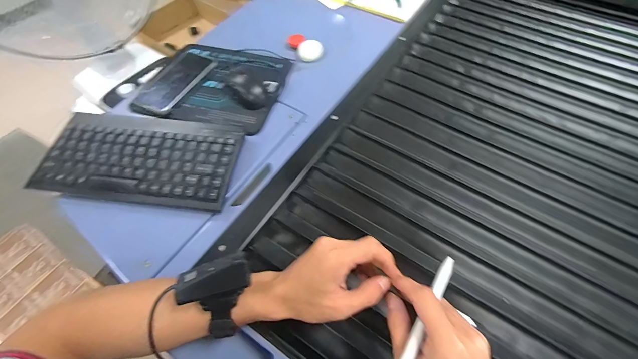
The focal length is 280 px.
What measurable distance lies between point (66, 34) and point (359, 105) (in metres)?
0.778

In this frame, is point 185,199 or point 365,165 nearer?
point 185,199

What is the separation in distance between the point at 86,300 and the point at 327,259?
252 millimetres

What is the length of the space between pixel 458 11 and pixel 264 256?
2.299 ft

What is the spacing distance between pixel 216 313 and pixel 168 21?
1161 mm

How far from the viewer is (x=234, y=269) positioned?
0.269m

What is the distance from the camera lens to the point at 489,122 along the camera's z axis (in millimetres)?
505

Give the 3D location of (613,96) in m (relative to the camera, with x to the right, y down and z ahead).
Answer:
(0.561, -0.159, 0.536)

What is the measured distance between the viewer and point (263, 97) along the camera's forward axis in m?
0.509

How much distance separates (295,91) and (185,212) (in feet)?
0.959

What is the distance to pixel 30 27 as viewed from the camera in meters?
0.689

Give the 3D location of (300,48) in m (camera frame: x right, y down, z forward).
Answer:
(-0.041, -0.286, 0.617)

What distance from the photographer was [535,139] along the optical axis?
18.94 inches

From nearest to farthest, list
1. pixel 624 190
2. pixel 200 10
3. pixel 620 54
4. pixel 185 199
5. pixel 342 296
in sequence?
pixel 342 296
pixel 185 199
pixel 624 190
pixel 620 54
pixel 200 10

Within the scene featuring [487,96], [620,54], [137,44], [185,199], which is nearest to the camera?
[185,199]

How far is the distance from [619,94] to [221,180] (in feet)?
2.439

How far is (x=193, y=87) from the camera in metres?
0.528

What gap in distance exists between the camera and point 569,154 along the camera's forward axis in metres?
0.465

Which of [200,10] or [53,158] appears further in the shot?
[200,10]

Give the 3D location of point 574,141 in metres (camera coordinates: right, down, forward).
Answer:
(0.427, -0.064, 0.471)

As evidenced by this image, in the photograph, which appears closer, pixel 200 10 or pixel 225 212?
pixel 225 212

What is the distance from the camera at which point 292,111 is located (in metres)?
0.504

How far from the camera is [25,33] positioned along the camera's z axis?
69.7 centimetres
